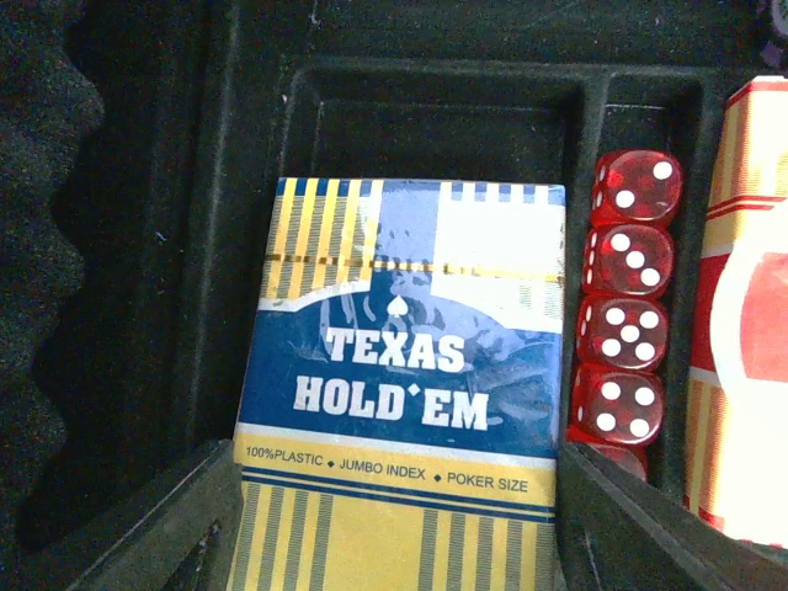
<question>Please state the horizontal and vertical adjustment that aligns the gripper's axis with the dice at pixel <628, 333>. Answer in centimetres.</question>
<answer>5.0cm to the right / 2.1cm up.</answer>
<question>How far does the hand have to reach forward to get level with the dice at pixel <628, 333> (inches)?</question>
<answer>0.8in.</answer>
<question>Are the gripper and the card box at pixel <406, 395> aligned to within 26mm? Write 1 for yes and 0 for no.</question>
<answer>1</answer>
